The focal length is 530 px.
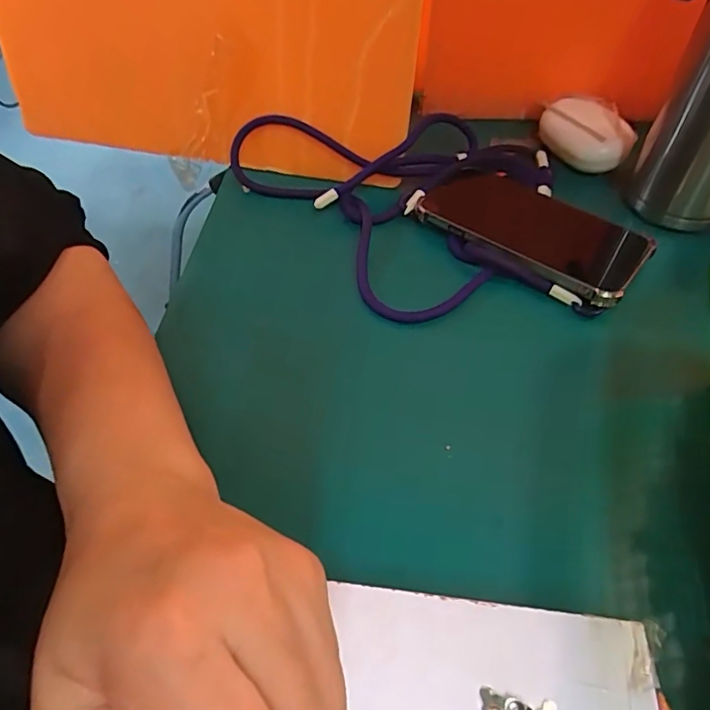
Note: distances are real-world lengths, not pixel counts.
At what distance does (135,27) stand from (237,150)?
0.117 meters

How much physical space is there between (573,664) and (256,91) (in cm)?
47.1

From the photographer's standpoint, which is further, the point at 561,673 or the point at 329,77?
the point at 329,77

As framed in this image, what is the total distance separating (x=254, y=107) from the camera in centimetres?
47.2

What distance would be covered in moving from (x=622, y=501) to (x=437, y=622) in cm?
21.7

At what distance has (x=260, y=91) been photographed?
464mm

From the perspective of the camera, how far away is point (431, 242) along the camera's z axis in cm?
41.0

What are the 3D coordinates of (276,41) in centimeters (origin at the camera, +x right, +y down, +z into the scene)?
(-6.3, -25.3, 42.3)

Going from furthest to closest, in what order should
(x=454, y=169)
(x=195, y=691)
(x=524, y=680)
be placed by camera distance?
1. (x=454, y=169)
2. (x=524, y=680)
3. (x=195, y=691)

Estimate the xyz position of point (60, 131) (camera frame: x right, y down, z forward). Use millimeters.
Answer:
(-283, -214, 504)

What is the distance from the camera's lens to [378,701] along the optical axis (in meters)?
0.213

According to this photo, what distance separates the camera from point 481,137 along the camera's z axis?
1.552 ft

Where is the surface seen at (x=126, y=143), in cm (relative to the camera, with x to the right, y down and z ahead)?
(-21.4, -19.8, 49.1)

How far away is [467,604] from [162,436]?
15.2 centimetres

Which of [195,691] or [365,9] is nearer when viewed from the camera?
[195,691]

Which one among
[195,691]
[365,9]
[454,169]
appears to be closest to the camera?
[195,691]

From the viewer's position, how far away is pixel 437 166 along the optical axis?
441 mm

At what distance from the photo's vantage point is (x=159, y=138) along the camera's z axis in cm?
47.4

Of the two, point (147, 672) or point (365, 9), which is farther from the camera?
point (365, 9)

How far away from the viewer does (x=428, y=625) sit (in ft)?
0.753

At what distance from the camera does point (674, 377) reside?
341 mm

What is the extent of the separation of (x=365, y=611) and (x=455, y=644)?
1.60 inches

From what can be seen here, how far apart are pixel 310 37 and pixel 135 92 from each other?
0.522ft
